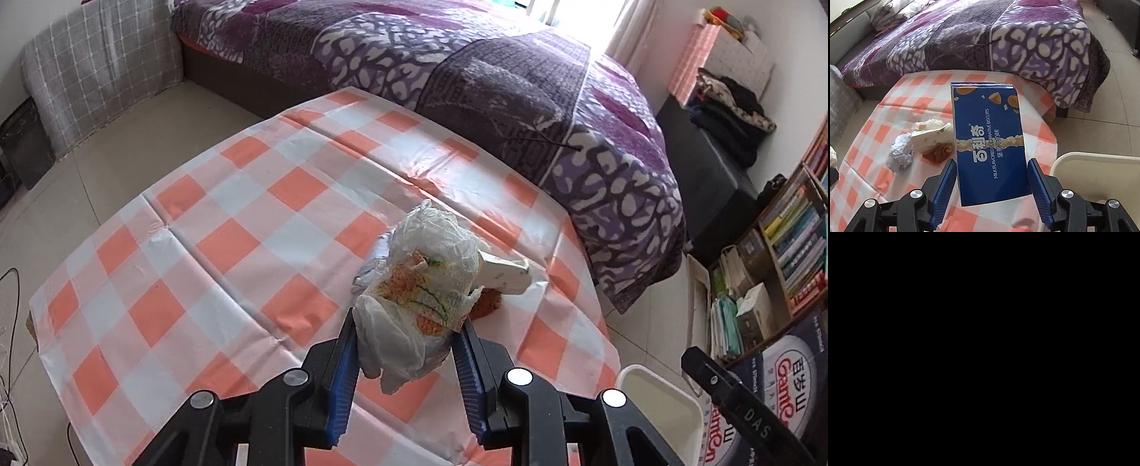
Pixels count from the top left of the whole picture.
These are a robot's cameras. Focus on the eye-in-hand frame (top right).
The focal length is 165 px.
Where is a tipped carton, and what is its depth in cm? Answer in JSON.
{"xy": [933, 136], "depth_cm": 27.2}
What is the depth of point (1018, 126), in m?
0.122
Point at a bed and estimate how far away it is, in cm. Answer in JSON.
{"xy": [993, 27], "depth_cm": 43.0}
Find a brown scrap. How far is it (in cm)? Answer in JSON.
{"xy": [938, 153], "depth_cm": 29.7}
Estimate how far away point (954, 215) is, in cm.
24.0
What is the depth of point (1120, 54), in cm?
75.5
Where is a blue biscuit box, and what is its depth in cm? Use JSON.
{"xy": [990, 142], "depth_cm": 11.2}
